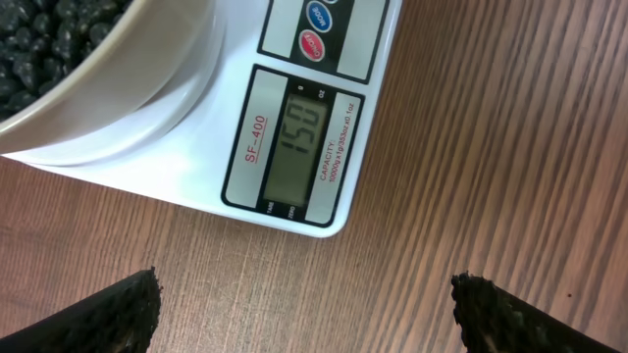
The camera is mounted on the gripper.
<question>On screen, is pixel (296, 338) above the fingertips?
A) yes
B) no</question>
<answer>B</answer>
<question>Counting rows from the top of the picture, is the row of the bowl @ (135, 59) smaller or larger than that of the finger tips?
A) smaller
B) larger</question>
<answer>A</answer>
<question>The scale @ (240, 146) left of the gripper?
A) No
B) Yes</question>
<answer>B</answer>
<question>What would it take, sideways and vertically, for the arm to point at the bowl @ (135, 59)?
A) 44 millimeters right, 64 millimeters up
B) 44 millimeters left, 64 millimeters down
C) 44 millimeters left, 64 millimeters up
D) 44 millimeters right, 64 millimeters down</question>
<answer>C</answer>
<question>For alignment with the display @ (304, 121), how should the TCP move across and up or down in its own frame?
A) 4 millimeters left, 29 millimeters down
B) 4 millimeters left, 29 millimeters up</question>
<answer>B</answer>
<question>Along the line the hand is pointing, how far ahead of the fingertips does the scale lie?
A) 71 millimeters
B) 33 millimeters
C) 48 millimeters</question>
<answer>A</answer>
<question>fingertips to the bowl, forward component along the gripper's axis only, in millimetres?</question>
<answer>14 millimeters.</answer>
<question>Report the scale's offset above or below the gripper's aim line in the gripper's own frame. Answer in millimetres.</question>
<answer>19 millimeters up.</answer>
